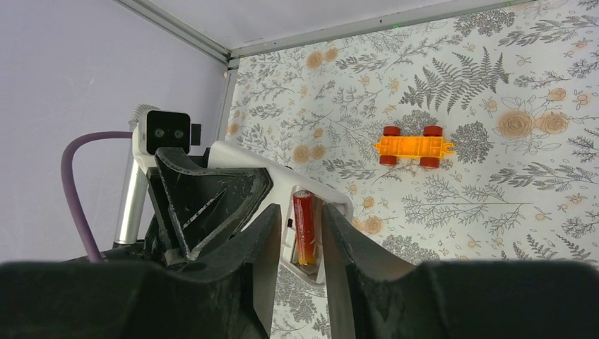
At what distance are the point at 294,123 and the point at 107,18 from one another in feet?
1.435

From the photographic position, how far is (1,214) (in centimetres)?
52.0

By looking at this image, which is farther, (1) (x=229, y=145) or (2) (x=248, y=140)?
(2) (x=248, y=140)

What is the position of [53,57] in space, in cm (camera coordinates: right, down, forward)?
(-45.7, -21.2, 55.4)

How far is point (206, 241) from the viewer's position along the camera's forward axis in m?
0.197

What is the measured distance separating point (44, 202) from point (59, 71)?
0.246 meters

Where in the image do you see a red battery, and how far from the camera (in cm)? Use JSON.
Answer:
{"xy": [304, 227], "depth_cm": 16.1}

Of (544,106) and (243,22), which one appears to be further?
(243,22)

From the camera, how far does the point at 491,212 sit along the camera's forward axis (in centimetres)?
41.6

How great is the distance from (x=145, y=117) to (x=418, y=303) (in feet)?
0.945

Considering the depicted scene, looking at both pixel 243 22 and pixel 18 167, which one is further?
pixel 243 22

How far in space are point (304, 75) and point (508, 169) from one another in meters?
0.416

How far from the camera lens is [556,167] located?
1.261ft

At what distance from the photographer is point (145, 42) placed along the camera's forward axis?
0.683 meters

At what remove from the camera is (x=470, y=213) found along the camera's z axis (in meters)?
0.431

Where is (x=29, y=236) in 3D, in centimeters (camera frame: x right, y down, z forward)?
(-50.0, 11.6, 55.3)

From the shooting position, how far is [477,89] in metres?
0.453

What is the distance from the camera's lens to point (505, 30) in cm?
44.5
